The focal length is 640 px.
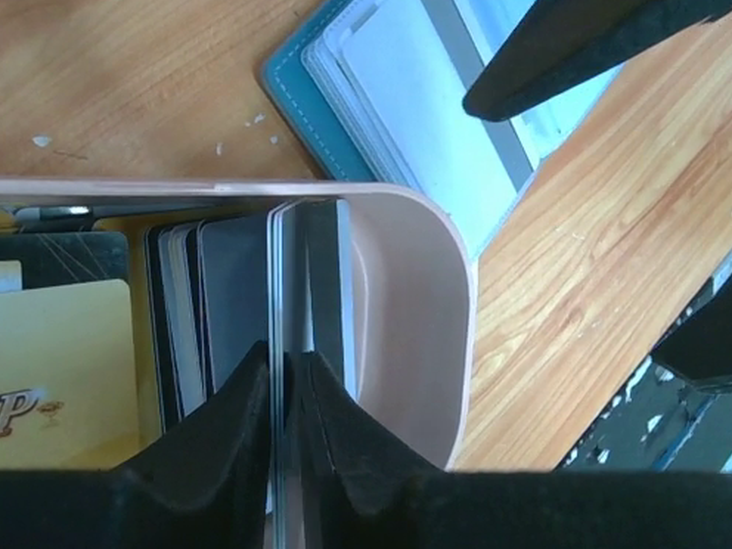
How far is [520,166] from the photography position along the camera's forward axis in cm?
23.1

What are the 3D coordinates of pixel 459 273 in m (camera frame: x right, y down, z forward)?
(0.025, 0.000, 0.183)

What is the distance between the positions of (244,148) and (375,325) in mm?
73

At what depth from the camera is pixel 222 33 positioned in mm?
171

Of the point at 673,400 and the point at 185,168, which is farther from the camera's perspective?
the point at 673,400

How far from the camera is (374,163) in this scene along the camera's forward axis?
19.6 centimetres

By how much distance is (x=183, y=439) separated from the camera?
0.09m

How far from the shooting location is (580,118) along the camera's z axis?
0.842ft

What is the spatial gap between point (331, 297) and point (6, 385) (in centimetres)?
7.4

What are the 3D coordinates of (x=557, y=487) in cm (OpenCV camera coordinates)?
(1.0, 1.1, 3.5)

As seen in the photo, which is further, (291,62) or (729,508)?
(291,62)

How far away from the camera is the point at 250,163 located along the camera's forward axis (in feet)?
0.60

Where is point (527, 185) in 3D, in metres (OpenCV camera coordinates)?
(0.057, -0.032, 0.238)

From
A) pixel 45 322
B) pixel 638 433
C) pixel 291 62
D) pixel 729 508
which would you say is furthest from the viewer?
pixel 638 433

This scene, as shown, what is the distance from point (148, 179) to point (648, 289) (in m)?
0.26

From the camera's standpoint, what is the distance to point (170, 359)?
152mm

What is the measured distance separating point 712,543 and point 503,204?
7.85 inches

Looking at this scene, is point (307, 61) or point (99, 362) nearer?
point (99, 362)

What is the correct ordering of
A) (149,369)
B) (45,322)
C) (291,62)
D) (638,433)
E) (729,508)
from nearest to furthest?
(729,508), (45,322), (149,369), (291,62), (638,433)

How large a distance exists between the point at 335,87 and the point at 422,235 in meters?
0.05

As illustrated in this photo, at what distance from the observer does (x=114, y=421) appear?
141 mm

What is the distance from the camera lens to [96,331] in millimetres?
136

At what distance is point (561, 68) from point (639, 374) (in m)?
0.28
